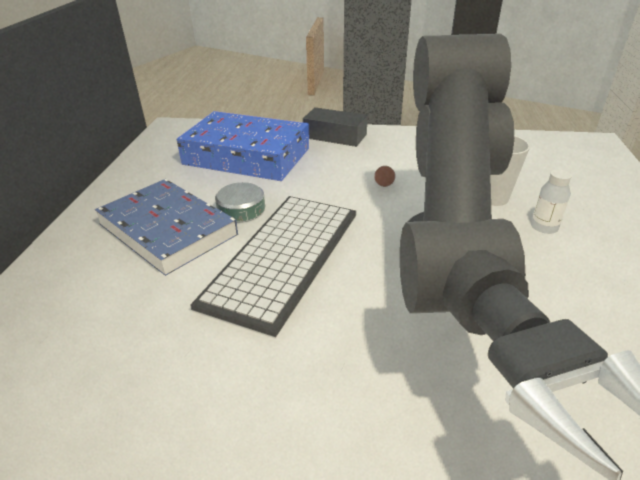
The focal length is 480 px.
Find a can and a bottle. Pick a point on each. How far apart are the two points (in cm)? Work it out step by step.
Can: at (241, 201), depth ≈ 82.0 cm
Bottle: at (552, 202), depth ≈ 75.7 cm
Difference across the image ≈ 49.6 cm
Depth difference = 82.0 − 75.7 = 6.3 cm
Total distance = √(difference across the image² + depth difference²) = √(49.6² + 6.3²) = 50.0 cm
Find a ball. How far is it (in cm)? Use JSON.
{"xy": [384, 176], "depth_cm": 89.2}
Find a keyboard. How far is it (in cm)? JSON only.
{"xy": [275, 266], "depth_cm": 70.9}
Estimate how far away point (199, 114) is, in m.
3.228
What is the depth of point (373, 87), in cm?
285.3
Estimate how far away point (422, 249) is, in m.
0.468
